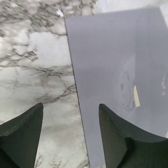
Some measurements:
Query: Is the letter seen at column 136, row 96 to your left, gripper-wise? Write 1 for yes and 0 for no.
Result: 0
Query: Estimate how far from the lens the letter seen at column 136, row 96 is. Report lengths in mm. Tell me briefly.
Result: The letter seen at column 136, row 96 sits 234 mm from the camera.
